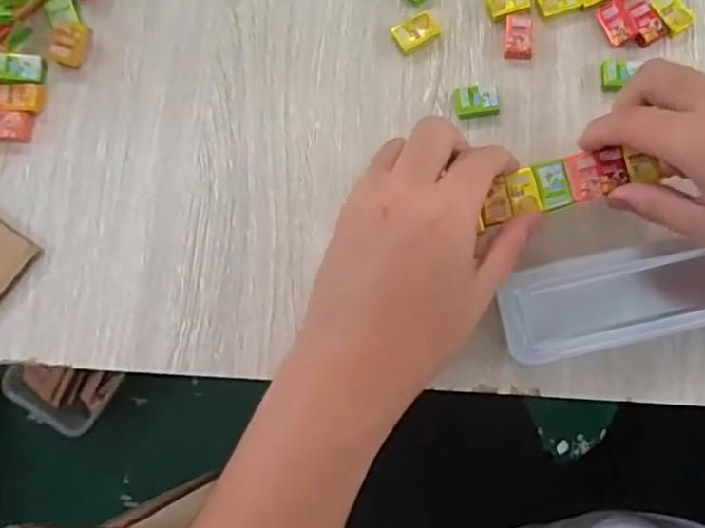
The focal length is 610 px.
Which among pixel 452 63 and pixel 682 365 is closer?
pixel 682 365

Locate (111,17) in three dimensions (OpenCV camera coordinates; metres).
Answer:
(-0.149, -0.157, 0.404)

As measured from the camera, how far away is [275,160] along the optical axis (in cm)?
37.4

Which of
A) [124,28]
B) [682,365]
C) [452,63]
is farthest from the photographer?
[124,28]

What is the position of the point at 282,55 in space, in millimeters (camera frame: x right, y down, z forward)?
(-42, -130, 382)

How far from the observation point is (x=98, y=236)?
38.7 centimetres

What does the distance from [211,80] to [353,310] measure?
0.19 m

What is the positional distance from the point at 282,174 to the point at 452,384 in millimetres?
156

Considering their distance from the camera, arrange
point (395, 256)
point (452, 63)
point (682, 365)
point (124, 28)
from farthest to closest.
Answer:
point (124, 28), point (452, 63), point (682, 365), point (395, 256)

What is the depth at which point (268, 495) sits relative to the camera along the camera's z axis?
0.949ft

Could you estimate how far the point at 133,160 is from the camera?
1.273 ft

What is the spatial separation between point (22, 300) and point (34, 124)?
0.10 meters

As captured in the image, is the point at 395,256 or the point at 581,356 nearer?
the point at 395,256

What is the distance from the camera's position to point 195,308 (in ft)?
1.21

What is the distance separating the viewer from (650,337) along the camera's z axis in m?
0.32

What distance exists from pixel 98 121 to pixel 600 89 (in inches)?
11.96

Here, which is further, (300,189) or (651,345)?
(300,189)

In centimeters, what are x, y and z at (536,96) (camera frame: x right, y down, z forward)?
(11.1, -10.1, 35.0)

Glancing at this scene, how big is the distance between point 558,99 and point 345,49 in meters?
0.14

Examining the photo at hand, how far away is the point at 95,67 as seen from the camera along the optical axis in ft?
1.31

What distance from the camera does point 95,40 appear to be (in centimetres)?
40.2

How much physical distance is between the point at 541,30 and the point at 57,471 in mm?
999

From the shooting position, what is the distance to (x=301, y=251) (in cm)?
36.2
